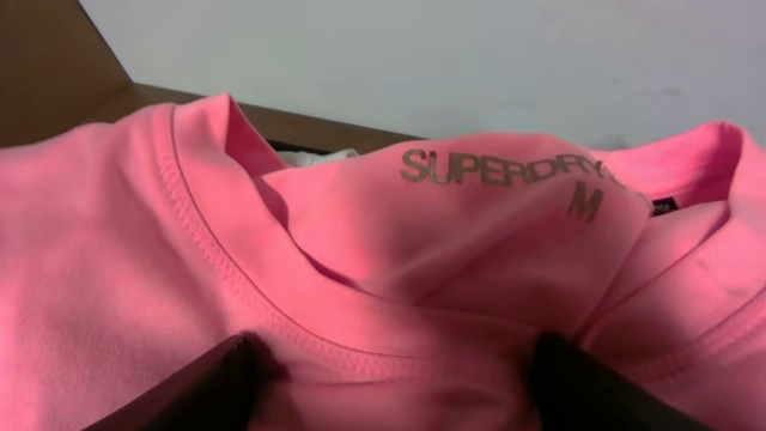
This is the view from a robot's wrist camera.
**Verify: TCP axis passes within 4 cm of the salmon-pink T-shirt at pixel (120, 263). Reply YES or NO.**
NO.

